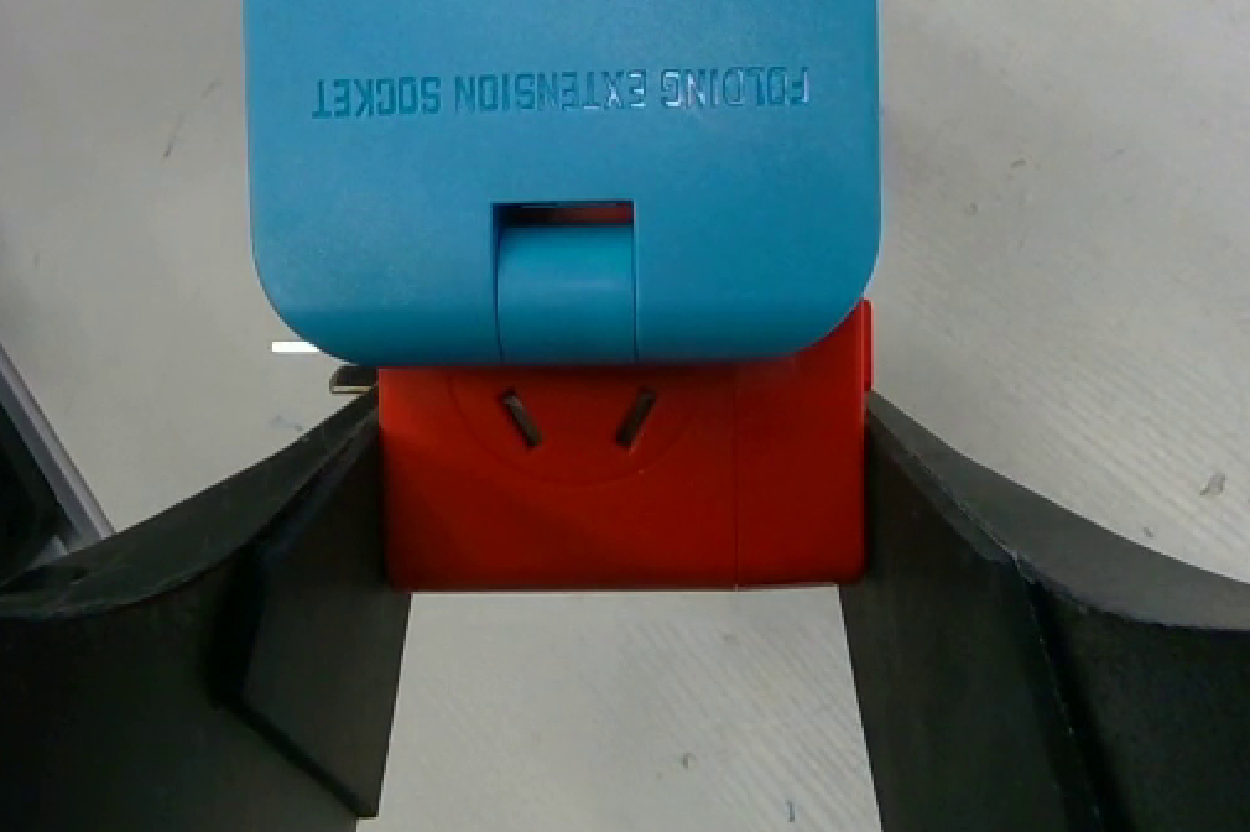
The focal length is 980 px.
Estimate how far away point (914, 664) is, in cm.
10.0
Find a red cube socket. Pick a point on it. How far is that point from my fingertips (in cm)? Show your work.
Where the fingertips would meet: pixel (627, 400), depth ≈ 14.9 cm
Red cube socket: pixel (711, 476), depth ≈ 11.7 cm
Forward = object depth - fingertip depth = 11.7 - 14.9 = -3.2 cm
Right of the fingertips ≈ 1.0 cm
Down from the fingertips ≈ 0.5 cm
Total distance = √(forward² + right² + down²) = √((-3.2)² + 1.0² + 0.5²) = 3.4 cm
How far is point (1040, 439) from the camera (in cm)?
26.5
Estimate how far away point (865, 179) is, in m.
0.094
